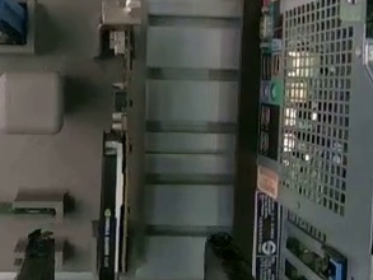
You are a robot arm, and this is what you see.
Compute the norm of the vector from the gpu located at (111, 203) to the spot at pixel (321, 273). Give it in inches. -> 4.7 inches
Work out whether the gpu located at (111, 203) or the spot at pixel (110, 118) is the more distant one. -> The spot at pixel (110, 118)
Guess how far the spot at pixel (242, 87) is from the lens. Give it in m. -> 0.371 meters
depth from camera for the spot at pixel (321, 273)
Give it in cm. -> 28.2 centimeters
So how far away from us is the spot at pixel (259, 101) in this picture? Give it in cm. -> 37.4 centimeters
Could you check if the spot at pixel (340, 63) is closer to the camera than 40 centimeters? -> Yep
